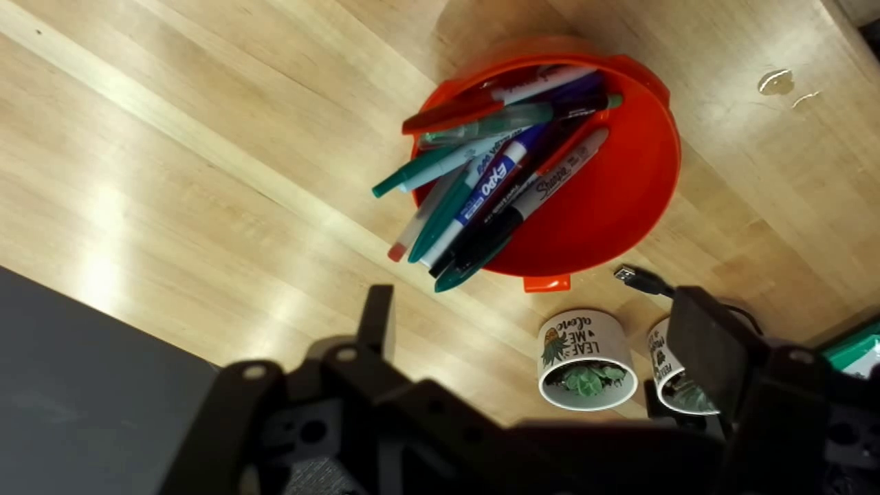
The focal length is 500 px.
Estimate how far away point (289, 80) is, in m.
0.321
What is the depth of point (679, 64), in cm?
29.6
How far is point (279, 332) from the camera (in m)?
0.507
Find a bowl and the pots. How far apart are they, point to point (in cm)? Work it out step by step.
Bowl: pixel (625, 192), depth ≈ 31.0 cm
Pots: pixel (584, 330), depth ≈ 42.2 cm
Offset across the image ≈ 10.3 cm
Depth offset = 42.2 − 31.0 = 11.2 cm
Total distance = √(offset across the image² + depth offset²) = √(10.3² + 11.2²) = 15.2 cm
